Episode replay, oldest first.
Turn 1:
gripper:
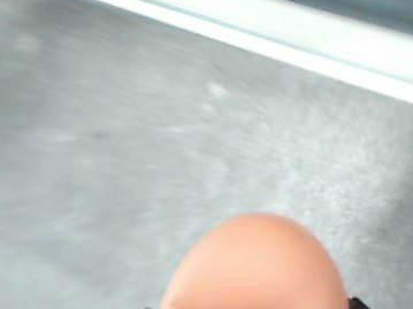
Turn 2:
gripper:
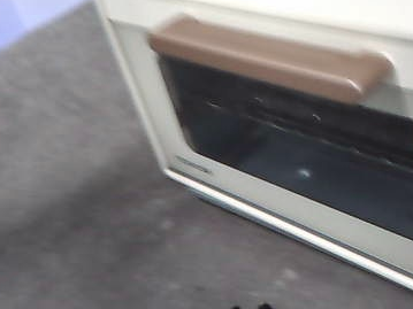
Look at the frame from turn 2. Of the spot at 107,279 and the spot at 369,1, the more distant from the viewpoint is the spot at 107,279.
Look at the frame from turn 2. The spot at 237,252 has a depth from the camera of 40 centimetres.
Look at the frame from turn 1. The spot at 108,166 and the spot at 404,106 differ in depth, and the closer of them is the spot at 404,106.
